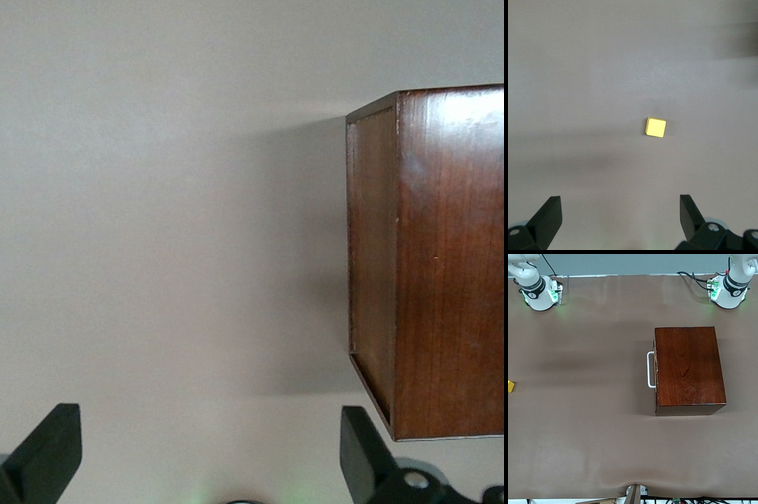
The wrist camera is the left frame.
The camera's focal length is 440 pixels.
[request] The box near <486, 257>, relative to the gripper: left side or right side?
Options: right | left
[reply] right
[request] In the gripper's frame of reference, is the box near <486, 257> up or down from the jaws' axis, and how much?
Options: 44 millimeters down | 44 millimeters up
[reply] 44 millimeters up
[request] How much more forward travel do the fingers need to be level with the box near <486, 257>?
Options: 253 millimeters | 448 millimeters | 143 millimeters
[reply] 253 millimeters
